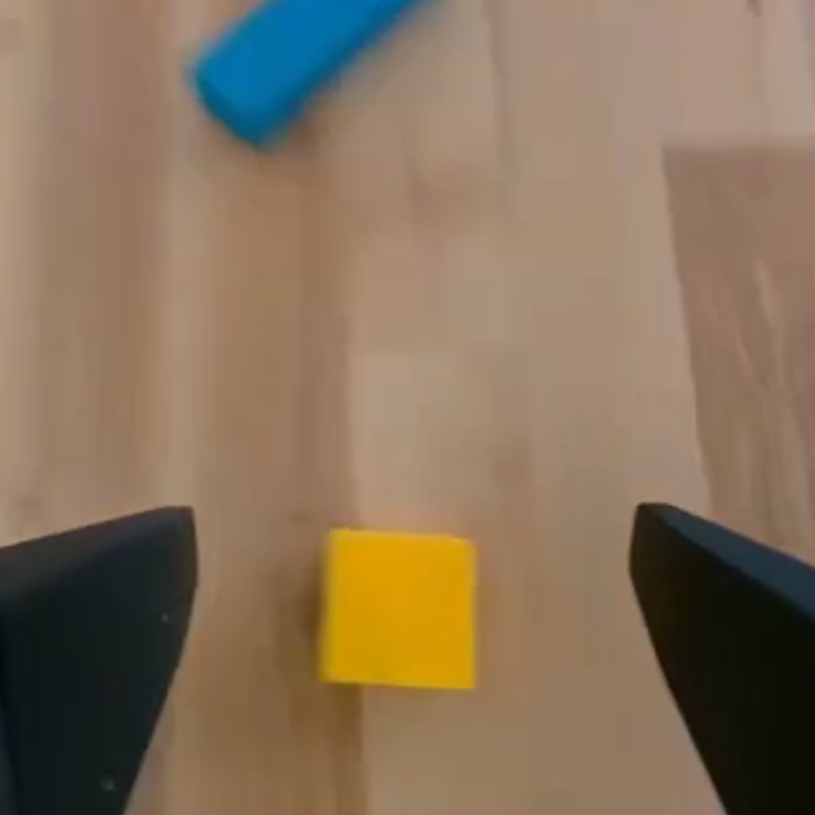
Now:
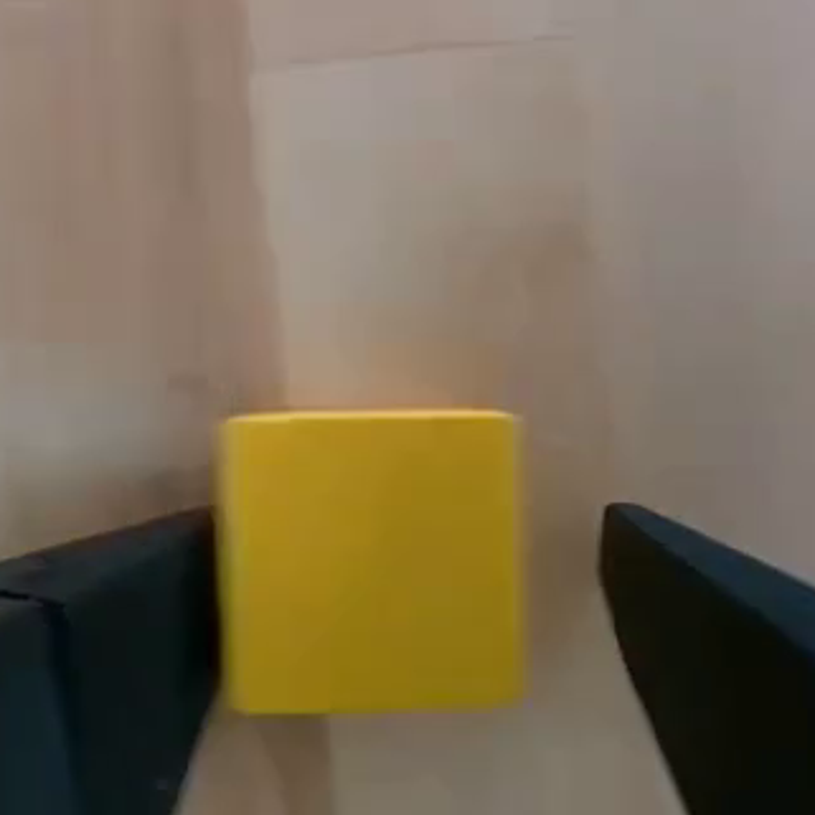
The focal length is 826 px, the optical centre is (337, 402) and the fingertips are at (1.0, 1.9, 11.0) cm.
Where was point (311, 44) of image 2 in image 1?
[384, 341]
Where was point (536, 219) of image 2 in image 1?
[499, 443]
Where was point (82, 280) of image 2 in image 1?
[247, 457]
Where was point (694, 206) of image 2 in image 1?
[587, 444]
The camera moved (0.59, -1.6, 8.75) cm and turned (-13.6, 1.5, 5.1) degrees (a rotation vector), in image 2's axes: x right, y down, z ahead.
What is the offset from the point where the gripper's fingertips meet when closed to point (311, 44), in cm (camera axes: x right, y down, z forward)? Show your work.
In image 1: (384, 341)
Lens distortion: small
Without the rotation = (384, 341) rotated by (13.6, -1.5, -5.1) degrees = (349, 134)
Parallax in y = 134 - 44 = 90 px
Pixels from centre = 134 - 402 = -268 px
Depth = (focal length · move down - pixels from centre · move ahead) / parallax = (826 · (-1.6) - (-268) · 8.75) / 90 = (-1321.6 - (-2345)) / 90 = 1023.4 / 90 = 11.4 cm
Right of the camera = (x - centre x) · depth / focal length = (311 - 337) · 11.4 / 826 = -0.4 cm
Down from the camera = (y - centre y) · depth / focal length = (44 - 402) · 11.4 / 826 = -4.9 cm
Offset = (right, down, depth) - fingertips = (-0.4, -4.9, 11.4) - (1.0, 1.9, 11.0) = (-1.4, -6.8, 0.4) cm
If I closed now, would that point be between the fingertips? no
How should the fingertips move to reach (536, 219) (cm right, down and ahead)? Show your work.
In image 1: (499, 443)
Lens distortion: small
Without the rotation = (499, 443) rotated by (13.6, -1.5, -5.1) degrees = (474, 232)
Parallax in x = 474 - 536 = -62 px
Pixels from centre = 474 - 337 = 137 px
Depth = (focal length · move right - pixels from centre · move ahead) / parallax = (826 · 0.59 - 137 · 8.75) / (-62) = (487.34 - 1198.75) / (-62) = -711.41 / (-62) = 11.5 cm
Right of the camera = (x - centre x) · depth / focal length = (536 - 337) · 11.5 / 826 = 2.8 cm
Down from the camera = (y - centre y) · depth / focal length = (219 - 402) · 11.5 / 826 = -2.5 cm
Offset = (right, down, depth) - fingertips = (2.8, -2.5, 11.5) - (1.0, 1.9, 11.0) = (1.8, -4.4, 0.5) cm
If I closed now, would that point be between the fingertips? no
